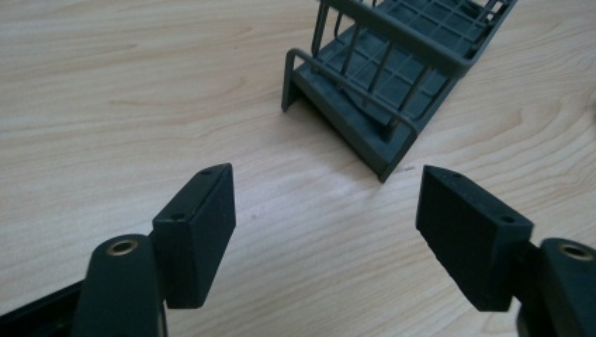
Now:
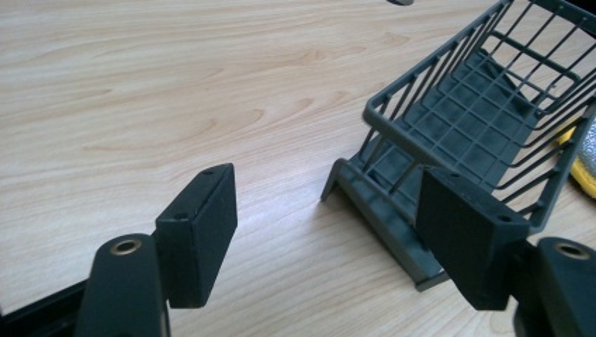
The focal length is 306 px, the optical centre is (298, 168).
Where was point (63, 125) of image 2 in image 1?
[89, 78]
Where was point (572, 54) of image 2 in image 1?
out of view
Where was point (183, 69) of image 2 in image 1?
[210, 27]
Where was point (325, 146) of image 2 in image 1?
hidden
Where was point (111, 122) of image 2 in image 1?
[138, 77]
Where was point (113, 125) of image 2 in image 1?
[139, 80]
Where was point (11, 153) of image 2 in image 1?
[37, 105]
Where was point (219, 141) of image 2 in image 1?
[250, 99]
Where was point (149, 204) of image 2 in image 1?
[179, 160]
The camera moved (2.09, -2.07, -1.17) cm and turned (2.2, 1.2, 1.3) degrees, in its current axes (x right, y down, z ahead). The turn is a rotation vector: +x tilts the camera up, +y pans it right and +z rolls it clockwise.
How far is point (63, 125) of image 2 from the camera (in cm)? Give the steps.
In image 1: (89, 78)
Lens distortion: small
Without the rotation = (89, 78) rotated by (-2.2, -1.2, -1.3) degrees = (80, 94)
Shift in y = 94 - 125 = -31 px
Pixels from centre = 94 - 168 = -74 px
Depth = (focal length * move down - pixels from centre * move ahead) / shift = (306 * (-2.07) - (-74) * (-1.17)) / (-31) = (-633.42 - 86.58) / (-31) = -720 / (-31) = 23.2 cm
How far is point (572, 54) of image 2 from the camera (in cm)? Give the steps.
In image 1: out of view, so can't triangulate
Depth by eye: about 40.7 cm
